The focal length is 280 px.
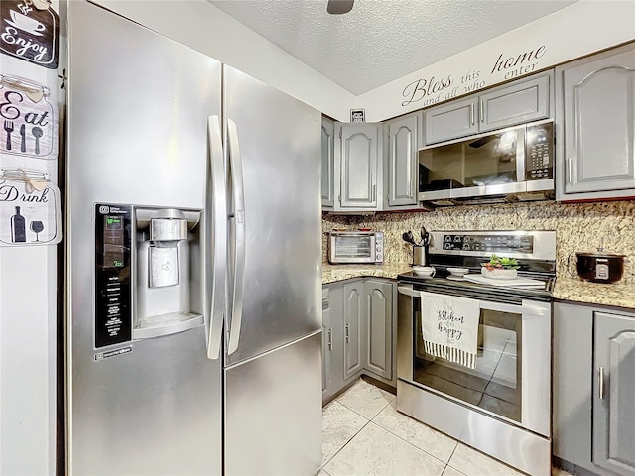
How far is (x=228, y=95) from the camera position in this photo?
1.01 metres

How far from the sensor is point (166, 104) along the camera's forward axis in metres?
0.86

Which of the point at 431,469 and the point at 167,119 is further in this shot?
the point at 431,469

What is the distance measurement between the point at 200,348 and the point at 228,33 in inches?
77.4

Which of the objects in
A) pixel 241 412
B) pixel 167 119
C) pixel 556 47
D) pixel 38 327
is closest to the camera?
pixel 38 327

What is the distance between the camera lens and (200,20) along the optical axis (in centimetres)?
171

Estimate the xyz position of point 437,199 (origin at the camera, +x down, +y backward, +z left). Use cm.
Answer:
(-29, -214, -92)

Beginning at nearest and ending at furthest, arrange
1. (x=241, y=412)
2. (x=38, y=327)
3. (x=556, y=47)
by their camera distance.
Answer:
(x=38, y=327), (x=241, y=412), (x=556, y=47)

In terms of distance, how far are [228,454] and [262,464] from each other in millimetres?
189

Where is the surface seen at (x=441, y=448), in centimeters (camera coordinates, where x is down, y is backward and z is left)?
(124, -165, -73)

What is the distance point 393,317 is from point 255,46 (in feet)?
7.29

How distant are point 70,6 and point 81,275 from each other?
679 mm

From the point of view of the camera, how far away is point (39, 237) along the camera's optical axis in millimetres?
714

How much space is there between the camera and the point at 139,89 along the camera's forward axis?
0.81 meters

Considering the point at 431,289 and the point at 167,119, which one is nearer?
the point at 167,119

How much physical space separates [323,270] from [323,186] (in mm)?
711

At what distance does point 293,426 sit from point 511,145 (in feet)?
6.75

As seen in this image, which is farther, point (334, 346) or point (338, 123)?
point (338, 123)

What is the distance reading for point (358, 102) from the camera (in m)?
2.91

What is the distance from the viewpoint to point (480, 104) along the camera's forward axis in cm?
195

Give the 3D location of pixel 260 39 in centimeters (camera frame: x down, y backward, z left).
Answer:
(-146, -205, 42)

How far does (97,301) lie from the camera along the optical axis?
0.75 meters

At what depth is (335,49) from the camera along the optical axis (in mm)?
2189
